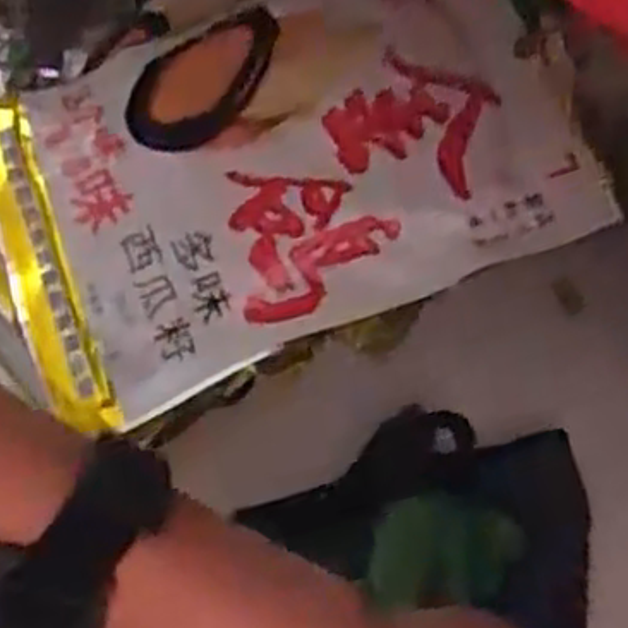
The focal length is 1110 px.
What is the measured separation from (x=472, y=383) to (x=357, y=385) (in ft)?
0.190

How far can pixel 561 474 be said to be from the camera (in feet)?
1.502

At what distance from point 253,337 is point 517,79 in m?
0.150

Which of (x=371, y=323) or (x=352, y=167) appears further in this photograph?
(x=371, y=323)

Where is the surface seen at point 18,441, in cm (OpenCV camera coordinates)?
(-7.7, 3.3, 28.2)

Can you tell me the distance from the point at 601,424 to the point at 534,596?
126 mm

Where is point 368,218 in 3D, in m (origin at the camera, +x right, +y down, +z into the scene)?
(0.021, -0.036, 0.444)

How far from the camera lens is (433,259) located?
0.430 m

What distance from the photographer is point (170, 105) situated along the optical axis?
47.0 cm

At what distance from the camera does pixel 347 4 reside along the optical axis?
0.487 m

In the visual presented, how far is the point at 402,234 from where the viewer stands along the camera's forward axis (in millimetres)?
440

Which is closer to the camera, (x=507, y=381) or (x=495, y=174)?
(x=495, y=174)

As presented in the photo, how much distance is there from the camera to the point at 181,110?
1.543 ft

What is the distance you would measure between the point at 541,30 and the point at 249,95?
0.392ft

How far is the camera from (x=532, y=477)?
1.501 feet

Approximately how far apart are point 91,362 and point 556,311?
218 mm

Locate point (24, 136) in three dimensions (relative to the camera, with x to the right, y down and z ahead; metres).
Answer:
(-0.126, -0.076, 0.488)

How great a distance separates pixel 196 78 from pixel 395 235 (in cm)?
11.1

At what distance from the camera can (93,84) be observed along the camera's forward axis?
493mm

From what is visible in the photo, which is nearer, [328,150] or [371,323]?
[328,150]

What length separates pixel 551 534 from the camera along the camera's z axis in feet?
1.453
